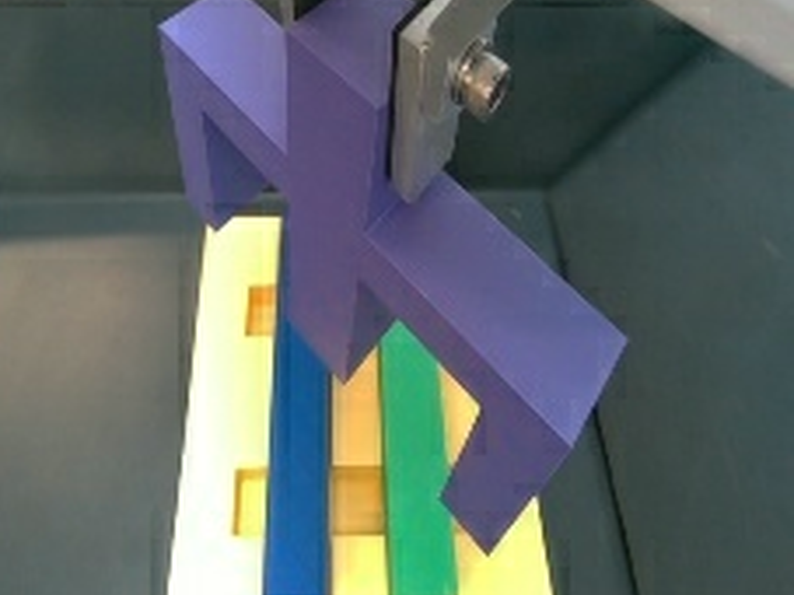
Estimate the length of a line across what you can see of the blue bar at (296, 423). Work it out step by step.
Physical size: about 3.7 cm
Edge pixels: (271, 423), (330, 423)
Apparent size = 330 - 271 = 59 px
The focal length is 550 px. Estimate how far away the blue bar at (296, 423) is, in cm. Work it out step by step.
Distance = focal length * physical size / apparent size = 550 * 3.7 / 59 = 34.5 cm
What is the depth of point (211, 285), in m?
0.413
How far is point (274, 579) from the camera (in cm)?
30.3
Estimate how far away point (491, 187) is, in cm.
51.7
